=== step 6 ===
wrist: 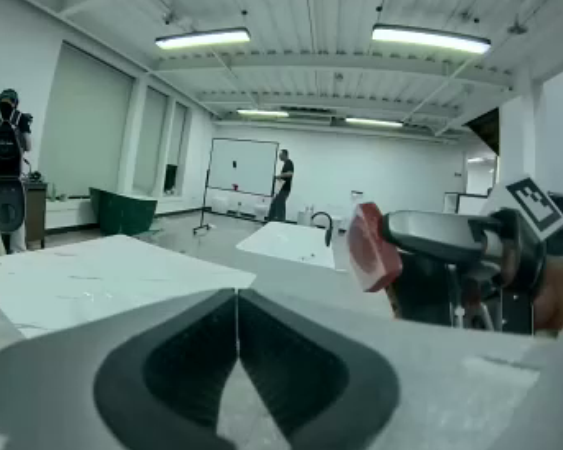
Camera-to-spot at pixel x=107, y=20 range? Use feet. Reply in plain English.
6.3 feet.
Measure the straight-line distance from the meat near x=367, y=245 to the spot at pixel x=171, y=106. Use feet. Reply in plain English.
The distance is about 16.7 feet.
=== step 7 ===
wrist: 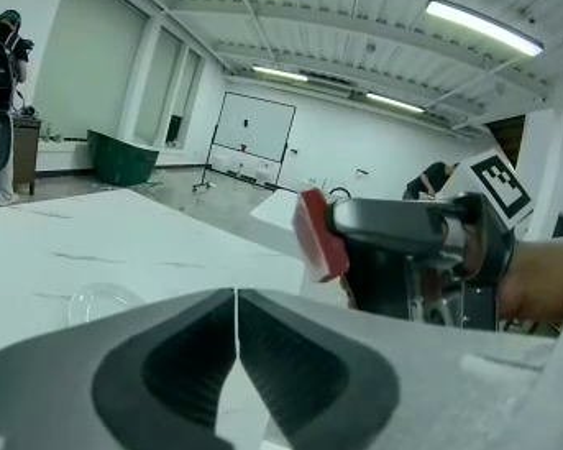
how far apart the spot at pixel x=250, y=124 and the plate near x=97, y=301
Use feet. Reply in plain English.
Approximately 12.0 feet.
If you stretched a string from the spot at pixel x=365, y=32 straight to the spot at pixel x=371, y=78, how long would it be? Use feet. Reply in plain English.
They're about 5.3 feet apart.
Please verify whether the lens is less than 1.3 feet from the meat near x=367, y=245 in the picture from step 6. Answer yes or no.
Yes
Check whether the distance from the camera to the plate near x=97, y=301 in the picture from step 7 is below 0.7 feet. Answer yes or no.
No
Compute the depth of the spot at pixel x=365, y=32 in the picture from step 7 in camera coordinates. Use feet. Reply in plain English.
The spot at pixel x=365, y=32 in the picture from step 7 sits about 7.9 feet away.
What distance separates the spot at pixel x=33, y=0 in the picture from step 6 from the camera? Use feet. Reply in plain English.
It's 3.5 feet away.
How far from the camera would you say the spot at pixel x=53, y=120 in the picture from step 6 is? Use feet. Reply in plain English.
Looks like 7.1 feet.
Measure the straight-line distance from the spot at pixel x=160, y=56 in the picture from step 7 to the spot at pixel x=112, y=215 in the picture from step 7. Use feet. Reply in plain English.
Estimated: 13.7 feet.
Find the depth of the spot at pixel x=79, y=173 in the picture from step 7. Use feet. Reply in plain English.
Close to 8.7 feet.
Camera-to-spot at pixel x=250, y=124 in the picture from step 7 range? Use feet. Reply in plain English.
Looks like 11.8 feet.
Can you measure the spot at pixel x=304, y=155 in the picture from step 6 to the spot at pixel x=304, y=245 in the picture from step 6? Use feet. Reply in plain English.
roughly 10.1 feet
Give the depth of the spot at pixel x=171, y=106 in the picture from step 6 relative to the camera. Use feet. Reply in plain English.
About 13.7 feet.
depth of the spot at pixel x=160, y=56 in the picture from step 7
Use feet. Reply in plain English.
The camera is 10.7 feet from the spot at pixel x=160, y=56 in the picture from step 7.
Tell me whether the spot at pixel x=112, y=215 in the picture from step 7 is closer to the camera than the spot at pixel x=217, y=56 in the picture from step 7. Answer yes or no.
Yes
